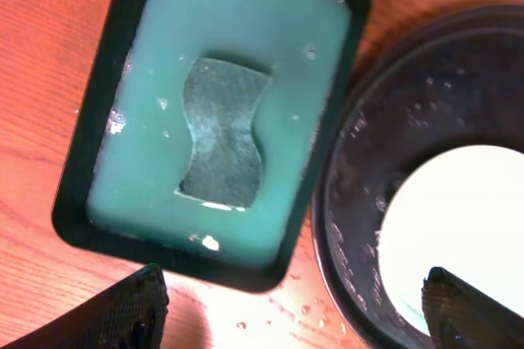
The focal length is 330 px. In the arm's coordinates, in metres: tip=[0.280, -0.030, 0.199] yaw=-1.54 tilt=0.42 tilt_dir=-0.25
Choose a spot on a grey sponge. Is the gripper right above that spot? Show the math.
Grey sponge: at (226, 131)
Where the gripper would land: (265, 192)
Gap right in the picture ≈ -0.034 m
Gap up in the picture ≈ 0.054 m
Picture right, in the arm's axes = (cos(yaw), sin(yaw)) = (cos(-1.54), sin(-1.54)) = (0.031, -1.000)
Picture up, in the arm's axes = (-sin(yaw), cos(yaw)) = (1.000, 0.031)
Move = gap right × picture right + gap up × picture up = -0.034 × (0.031, -1.000) + 0.054 × (1.000, 0.031) = (0.053, 0.036) m
Target = tip + move = (0.280, -0.030) + (0.053, 0.036) = (0.333, 0.006) m
Length of the move = √(0.053² + 0.036²) = 0.064 m
Lined up (within 0.02 m)? 0.064 ≥ 0.02, so no
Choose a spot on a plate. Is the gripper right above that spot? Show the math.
Plate: at (476, 227)
Where the gripper would land: (265, 192)
Gap right in the picture ≈ 0.207 m
Gap up in the picture ≈ -0.035 m
Picture right, in the arm's axes = (cos(yaw), sin(yaw)) = (cos(-1.54), sin(-1.54)) = (0.031, -1.000)
Picture up, in the arm's axes = (-sin(yaw), cos(yaw)) = (1.000, 0.031)
Move = gap right × picture right + gap up × picture up = 0.207 × (0.031, -1.000) + (-0.035) × (1.000, 0.031) = (-0.029, -0.208) m
Target = tip + move = (0.280, -0.030) + (-0.029, -0.208) = (0.251, -0.238) m
Length of the move = √((-0.029)² + (-0.208)²) = 0.210 m
Lined up (within 0.02 m)? 0.210 ≥ 0.02, so no
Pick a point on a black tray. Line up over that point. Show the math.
Black tray: at (455, 80)
Where the gripper would land: (265, 192)
Gap right in the picture ≈ 0.175 m
Gap up in the picture ≈ 0.105 m
Picture right, in the arm's axes = (cos(yaw), sin(yaw)) = (cos(-1.54), sin(-1.54)) = (0.031, -1.000)
Picture up, in the arm's axes = (-sin(yaw), cos(yaw)) = (1.000, 0.031)
Move = gap right × picture right + gap up × picture up = 0.175 × (0.031, -1.000) + 0.105 × (1.000, 0.031) = (0.110, -0.172) m
Target = tip + move = (0.280, -0.030) + (0.110, -0.172) = (0.390, -0.202) m
Length of the move = √(0.110² + (-0.172)²) = 0.204 m
Lined up before the move (within 0.02 m)? 0.204 ≥ 0.02, so no
